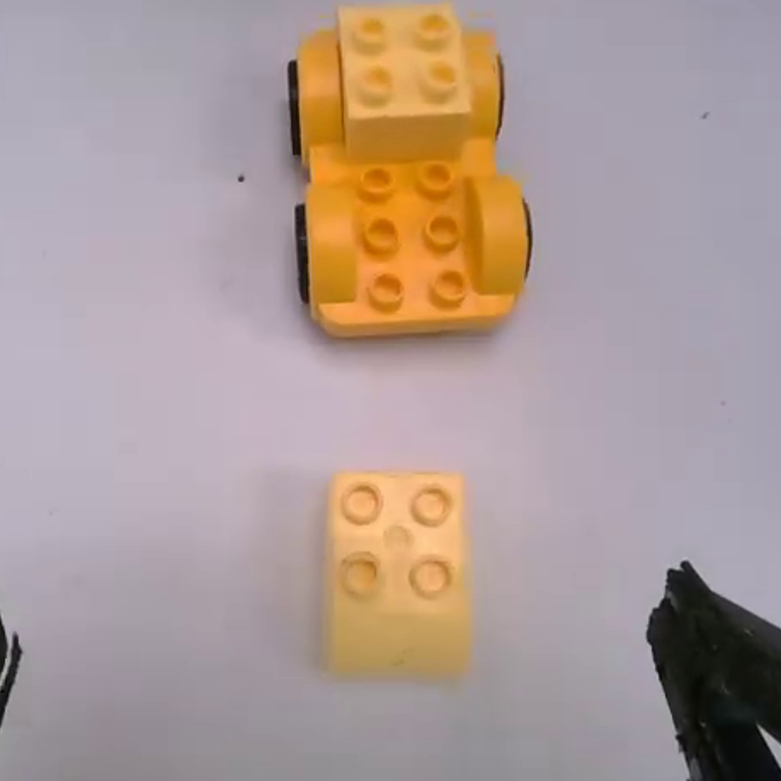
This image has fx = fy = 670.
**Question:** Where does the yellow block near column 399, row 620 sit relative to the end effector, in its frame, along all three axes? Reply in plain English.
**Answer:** 1.7 cm to the right, 4.2 cm down and 4.0 cm forward.

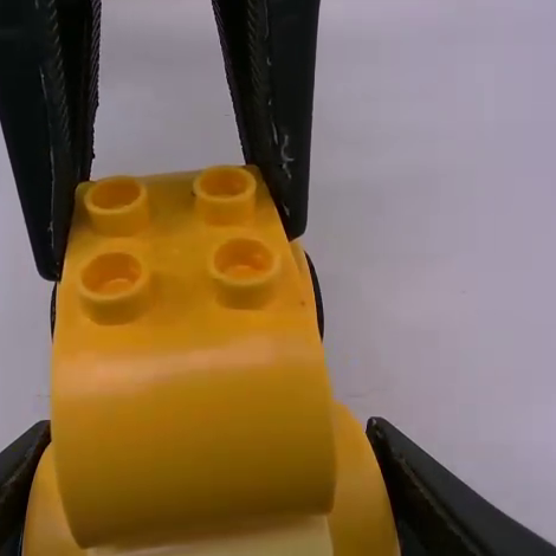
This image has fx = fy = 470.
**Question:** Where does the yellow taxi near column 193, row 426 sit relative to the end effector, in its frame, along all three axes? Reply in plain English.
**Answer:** 0.3 cm to the left, 3.2 cm up and 2.7 cm back.

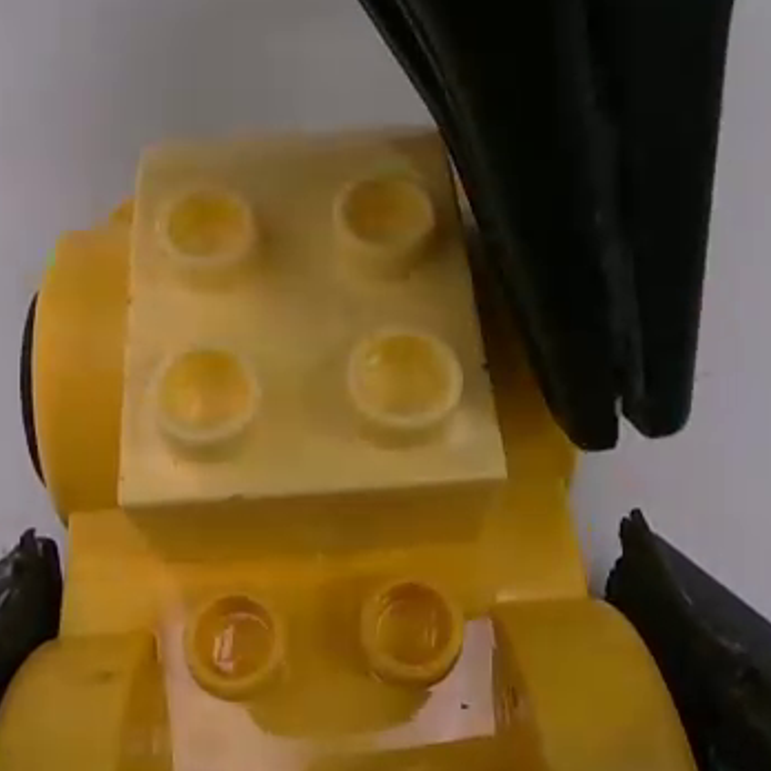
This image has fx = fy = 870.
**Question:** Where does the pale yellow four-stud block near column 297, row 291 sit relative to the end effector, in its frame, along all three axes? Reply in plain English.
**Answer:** 0.3 cm to the left, 3.5 cm up and 0.4 cm forward.

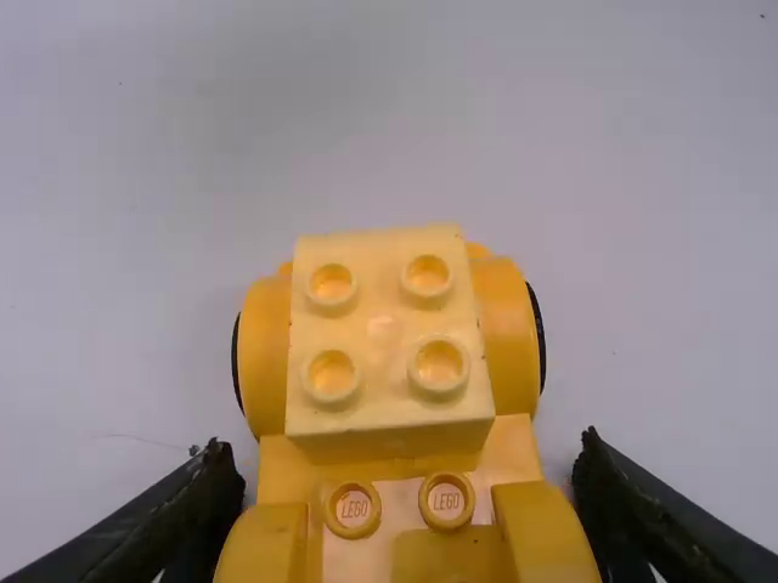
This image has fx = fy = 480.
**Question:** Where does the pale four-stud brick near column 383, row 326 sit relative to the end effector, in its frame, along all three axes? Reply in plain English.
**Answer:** 0.3 cm to the left, 3.4 cm up and 0.2 cm back.

